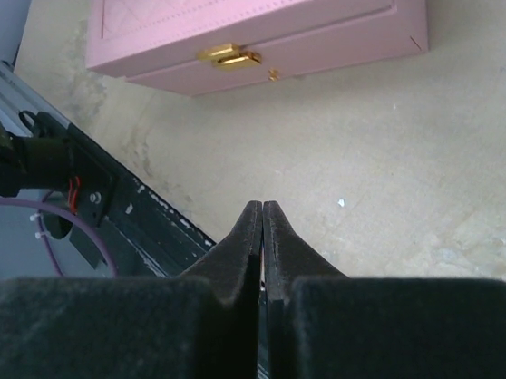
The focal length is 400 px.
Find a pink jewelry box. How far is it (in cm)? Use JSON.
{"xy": [220, 16], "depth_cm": 23.3}
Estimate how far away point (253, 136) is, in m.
0.351
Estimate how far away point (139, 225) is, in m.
0.430
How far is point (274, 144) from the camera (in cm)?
33.8
